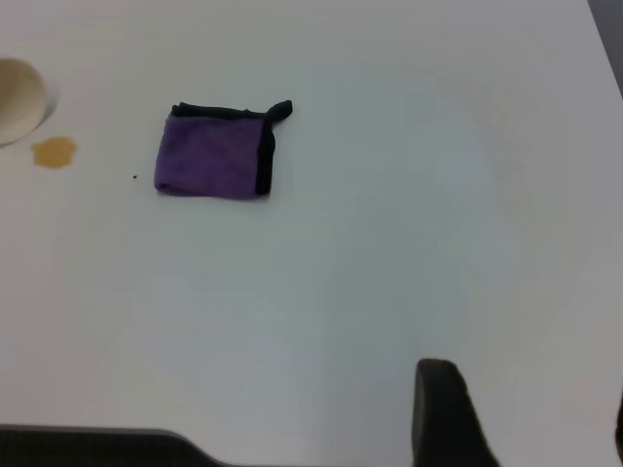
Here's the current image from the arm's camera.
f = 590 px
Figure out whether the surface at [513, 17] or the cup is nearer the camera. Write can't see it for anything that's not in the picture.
cup

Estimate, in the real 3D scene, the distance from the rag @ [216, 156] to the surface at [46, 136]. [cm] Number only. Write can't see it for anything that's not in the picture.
18.0

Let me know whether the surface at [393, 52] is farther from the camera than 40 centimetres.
yes

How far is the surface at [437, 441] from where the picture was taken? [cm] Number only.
9.3

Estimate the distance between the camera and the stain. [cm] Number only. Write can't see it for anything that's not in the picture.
59.7

